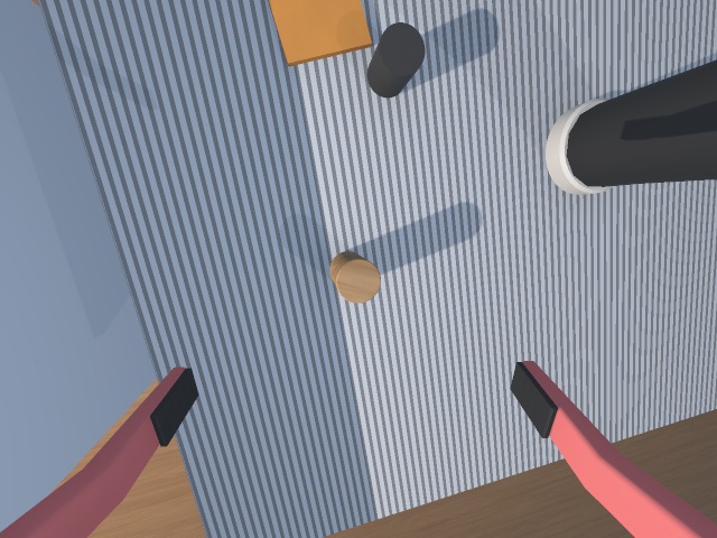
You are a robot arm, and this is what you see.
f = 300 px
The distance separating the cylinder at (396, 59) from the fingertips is 24 cm.
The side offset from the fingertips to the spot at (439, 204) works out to 9 cm right.
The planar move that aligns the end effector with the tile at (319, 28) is 3 cm left and 15 cm up.
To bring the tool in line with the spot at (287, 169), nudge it left.
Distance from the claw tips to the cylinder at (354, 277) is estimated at 14 cm.
